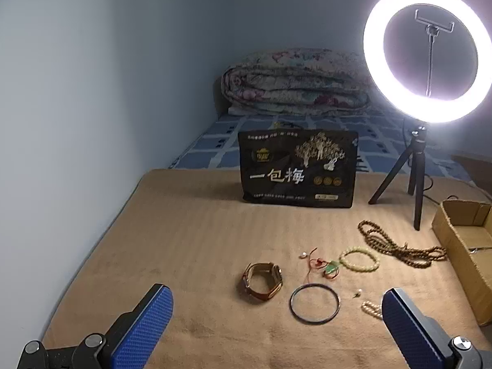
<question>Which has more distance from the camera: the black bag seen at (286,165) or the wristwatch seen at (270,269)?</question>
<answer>black bag</answer>
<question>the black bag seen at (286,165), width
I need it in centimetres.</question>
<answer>16</answer>
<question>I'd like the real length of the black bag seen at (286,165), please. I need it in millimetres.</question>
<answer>234</answer>
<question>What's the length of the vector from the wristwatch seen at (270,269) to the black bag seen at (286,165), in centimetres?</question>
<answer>22</answer>
